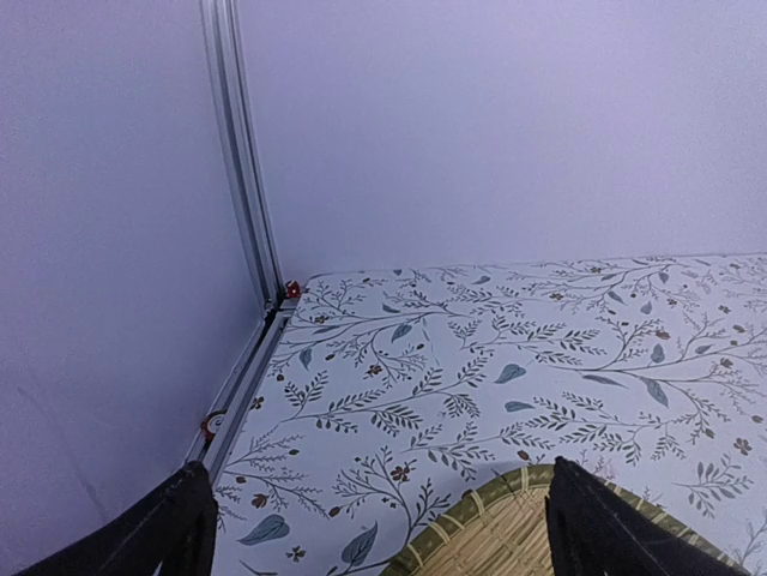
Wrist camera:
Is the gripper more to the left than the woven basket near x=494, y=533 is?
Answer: Yes.
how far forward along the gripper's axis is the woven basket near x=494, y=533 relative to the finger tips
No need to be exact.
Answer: 5 cm.
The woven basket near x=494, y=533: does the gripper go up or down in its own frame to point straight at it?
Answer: Down.
